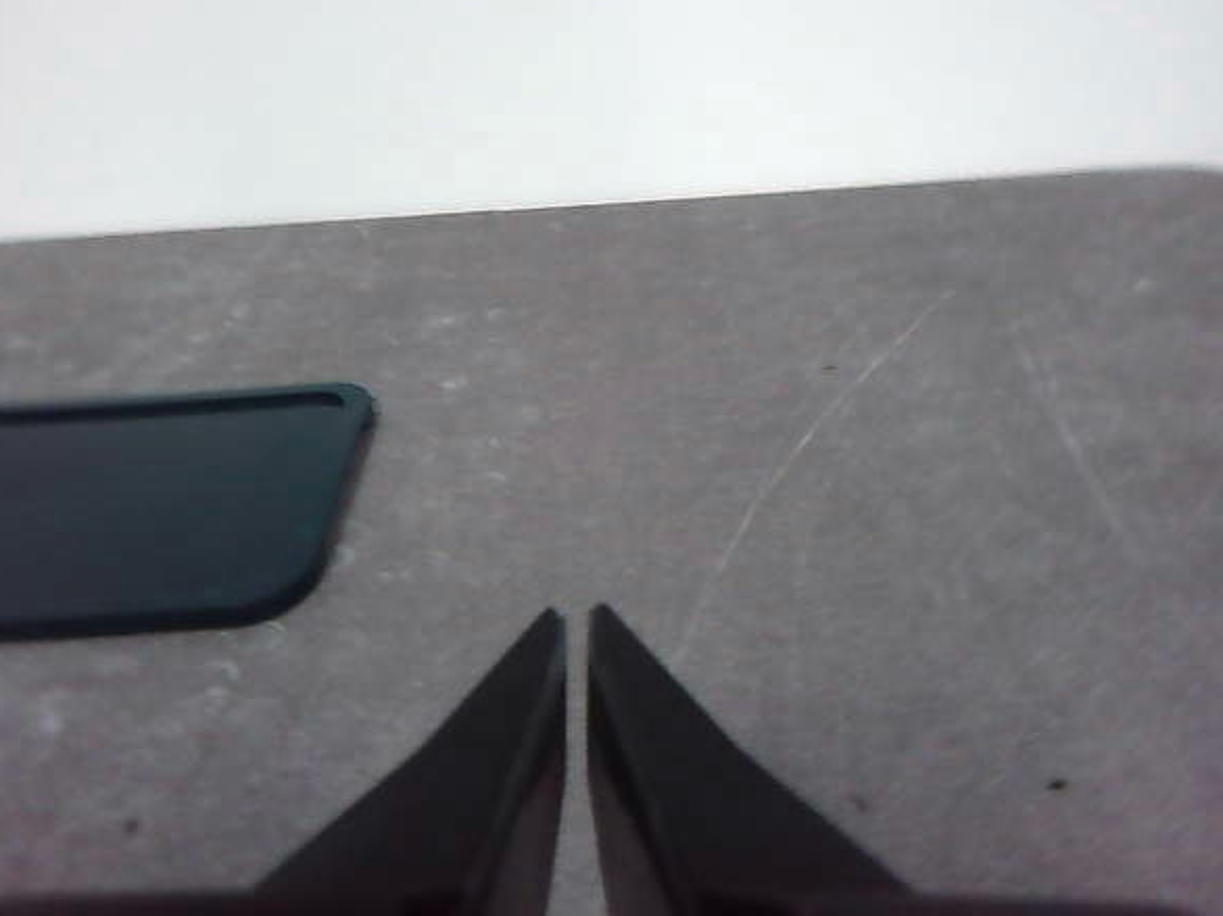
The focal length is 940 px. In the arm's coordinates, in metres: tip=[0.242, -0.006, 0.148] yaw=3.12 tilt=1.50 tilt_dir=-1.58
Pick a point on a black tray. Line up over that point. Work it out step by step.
Black tray: pixel (99, 510)
Spot straight below the gripper: below the picture
Offset right in the picture ≈ -0.208 m
Offset up in the picture ≈ 0.236 m
Picture right, in the arm's axes = (cos(yaw), sin(yaw)) = (cos(3.12), sin(3.12)) = (-1.000, 0.022)
Picture up, in the arm's axes = (-sin(yaw), cos(yaw)) = (-0.022, -1.000)
Move = offset right * picture right + offset up * picture up = -0.208 * (-1.000, 0.022) + 0.236 * (-0.022, -1.000) = (0.203, -0.241) m
New position = tip + move = (0.242, -0.006) + (0.203, -0.241) = (0.445, -0.247) m
Distance to move = sqrt(0.203^2 + (-0.241)^2) = 0.315 m
Lined up before moving (within 0.02 m)? 0.315 >= 0.02, so no
